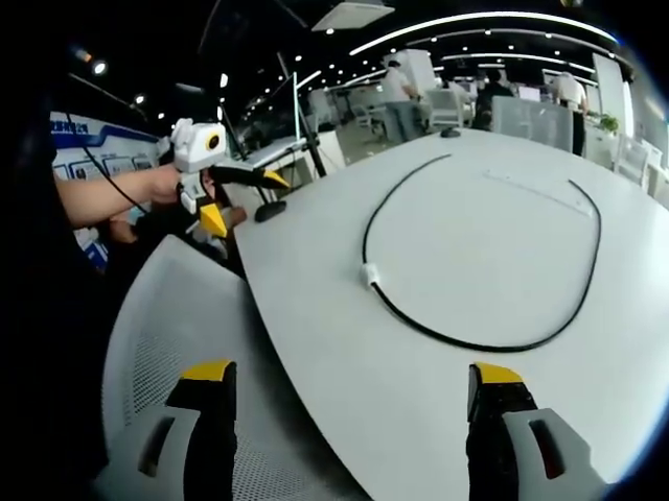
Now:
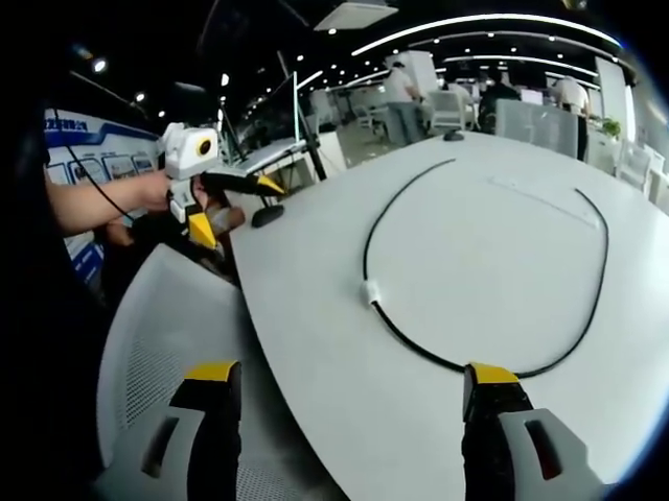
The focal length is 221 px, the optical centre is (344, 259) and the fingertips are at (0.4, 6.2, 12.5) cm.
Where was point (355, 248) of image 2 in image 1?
[355, 239]
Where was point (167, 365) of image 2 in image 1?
[174, 358]
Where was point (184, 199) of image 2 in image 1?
[195, 191]
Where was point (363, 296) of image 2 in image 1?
[362, 278]
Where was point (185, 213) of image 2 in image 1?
[196, 204]
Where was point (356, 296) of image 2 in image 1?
[357, 280]
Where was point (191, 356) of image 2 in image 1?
[198, 348]
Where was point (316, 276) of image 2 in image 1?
[318, 264]
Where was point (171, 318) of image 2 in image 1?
[178, 310]
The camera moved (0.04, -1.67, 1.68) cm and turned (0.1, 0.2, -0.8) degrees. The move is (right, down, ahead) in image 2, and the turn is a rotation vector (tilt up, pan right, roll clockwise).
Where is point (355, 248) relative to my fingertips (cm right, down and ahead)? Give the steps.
In image 1: (355, 239)
Lens distortion: small
Without the rotation = (355, 239) rotated by (-0.1, -0.2, 0.8) degrees = (355, 240)
Parallax in y = 240 - 248 = -8 px, too small to triangulate
Depth by eye ≈ 36.3 cm
Right of the camera = (x - centre x) × depth / focal length = (355 - 344) × 36.3 / 221 = 1.8 cm
Down from the camera = (y - centre y) × depth / focal length = (248 - 259) × 36.3 / 221 = -1.8 cm
From the fingertips = (right, down, depth) - fingertips = (1.8, -1.8, 36.3) - (0.4, 6.2, 12.5) = (1.4, -8.0, 23.8) cm
Between the fingers? no
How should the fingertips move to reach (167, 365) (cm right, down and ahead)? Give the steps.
In image 1: (174, 358)
Lens distortion: too large to triangulate
Depth by eye ≈ 17.1 cm
Right of the camera ≈ -20.3 cm
Down from the camera ≈ 12.2 cm
From the fingertips = (right, down, depth) - fingertips = (-20.3, 12.2, 17.1) - (0.4, 6.2, 12.5) = (-20.7, 6.0, 4.6) cm
Between the fingers? no
